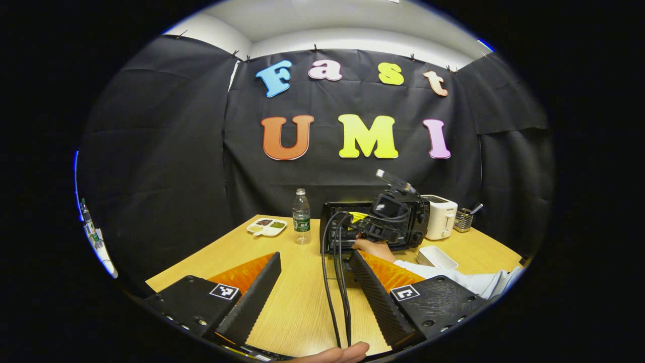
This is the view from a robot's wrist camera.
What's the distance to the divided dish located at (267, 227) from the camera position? around 636 mm
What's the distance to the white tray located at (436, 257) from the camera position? around 322 mm
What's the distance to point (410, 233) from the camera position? around 396 mm
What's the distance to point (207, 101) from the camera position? around 621 mm
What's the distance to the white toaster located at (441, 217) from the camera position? around 428 mm
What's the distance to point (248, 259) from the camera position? around 396 mm
